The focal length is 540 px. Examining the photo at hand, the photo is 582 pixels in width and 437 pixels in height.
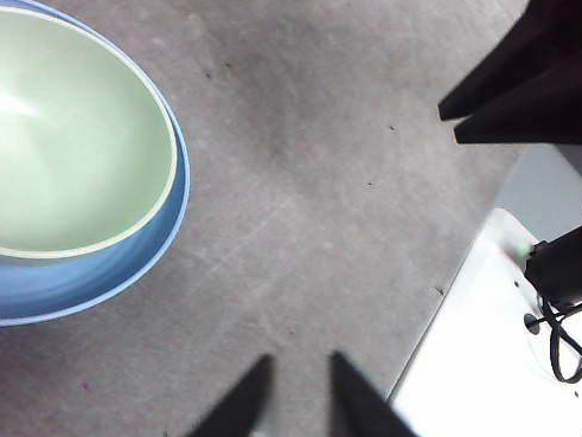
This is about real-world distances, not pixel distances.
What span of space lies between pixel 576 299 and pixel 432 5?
0.391 meters

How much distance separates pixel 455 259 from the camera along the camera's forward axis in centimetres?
46.7

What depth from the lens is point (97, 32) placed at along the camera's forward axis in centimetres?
37.4

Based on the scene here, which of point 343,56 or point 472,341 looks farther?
point 343,56

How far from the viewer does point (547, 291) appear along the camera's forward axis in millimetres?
484

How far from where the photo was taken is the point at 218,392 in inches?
12.04

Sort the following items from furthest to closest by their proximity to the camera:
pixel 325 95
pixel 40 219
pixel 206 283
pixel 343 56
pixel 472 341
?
pixel 343 56 > pixel 325 95 > pixel 472 341 > pixel 206 283 > pixel 40 219

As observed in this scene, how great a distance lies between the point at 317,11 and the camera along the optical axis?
0.528 metres

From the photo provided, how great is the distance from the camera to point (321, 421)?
1.085 ft

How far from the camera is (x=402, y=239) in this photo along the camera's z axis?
1.460 ft

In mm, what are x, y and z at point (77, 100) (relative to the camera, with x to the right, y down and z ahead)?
(-116, -65, 301)

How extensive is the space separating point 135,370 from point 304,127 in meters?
0.240

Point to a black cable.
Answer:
(555, 352)

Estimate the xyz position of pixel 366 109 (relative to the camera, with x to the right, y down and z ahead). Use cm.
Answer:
(7.0, -10.1, 50.0)

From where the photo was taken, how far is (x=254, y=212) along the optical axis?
14.84 inches

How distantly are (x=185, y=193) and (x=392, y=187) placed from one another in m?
0.224

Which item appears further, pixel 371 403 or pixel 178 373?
pixel 178 373

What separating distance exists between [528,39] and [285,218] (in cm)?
19.7
